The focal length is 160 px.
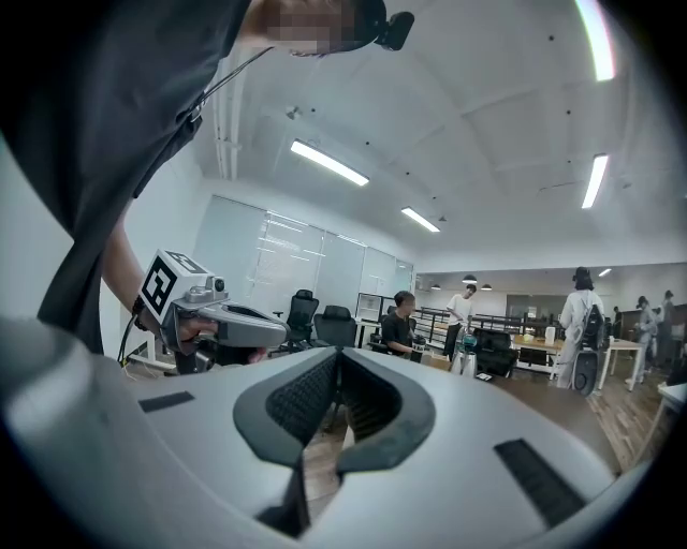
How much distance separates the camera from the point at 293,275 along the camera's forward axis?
115.47 inches

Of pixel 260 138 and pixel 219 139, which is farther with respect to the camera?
pixel 260 138

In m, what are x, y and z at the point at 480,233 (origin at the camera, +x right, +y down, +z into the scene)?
(3.644, -1.003, 3.422)

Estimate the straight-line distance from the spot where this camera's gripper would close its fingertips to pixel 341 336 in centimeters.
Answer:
182.1

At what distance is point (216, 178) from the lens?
220.4cm

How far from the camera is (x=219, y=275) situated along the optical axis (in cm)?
227.5

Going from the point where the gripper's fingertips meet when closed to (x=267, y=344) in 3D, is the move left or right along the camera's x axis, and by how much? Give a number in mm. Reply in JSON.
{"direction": "left", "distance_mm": 79}

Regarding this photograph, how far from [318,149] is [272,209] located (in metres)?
1.424

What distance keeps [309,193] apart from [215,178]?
1.822 meters

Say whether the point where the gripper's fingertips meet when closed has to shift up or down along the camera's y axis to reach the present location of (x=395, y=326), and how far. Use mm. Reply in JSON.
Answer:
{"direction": "down", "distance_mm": 557}

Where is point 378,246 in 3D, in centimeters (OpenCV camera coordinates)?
(95.5, -65.1, 405.4)

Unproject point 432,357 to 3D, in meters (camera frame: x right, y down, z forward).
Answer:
(0.611, 0.579, 0.932)

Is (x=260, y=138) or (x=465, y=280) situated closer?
(x=260, y=138)

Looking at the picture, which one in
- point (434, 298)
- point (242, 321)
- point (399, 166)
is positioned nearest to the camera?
point (242, 321)

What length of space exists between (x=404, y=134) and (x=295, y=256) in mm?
2842

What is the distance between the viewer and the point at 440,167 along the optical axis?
8.292 feet

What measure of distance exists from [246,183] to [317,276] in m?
2.201

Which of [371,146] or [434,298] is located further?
[434,298]

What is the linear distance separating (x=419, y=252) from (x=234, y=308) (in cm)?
545.8

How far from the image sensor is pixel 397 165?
2745mm

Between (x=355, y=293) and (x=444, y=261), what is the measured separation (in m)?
2.806

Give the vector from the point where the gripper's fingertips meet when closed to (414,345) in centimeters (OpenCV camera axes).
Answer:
(50.5, 44.9, 87.7)

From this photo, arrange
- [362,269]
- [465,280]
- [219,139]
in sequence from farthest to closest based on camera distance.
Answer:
[465,280] → [362,269] → [219,139]

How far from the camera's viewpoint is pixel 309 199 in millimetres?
3139

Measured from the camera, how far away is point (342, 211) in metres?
3.540

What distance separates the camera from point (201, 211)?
2105mm

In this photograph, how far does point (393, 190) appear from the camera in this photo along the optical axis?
3.441 m
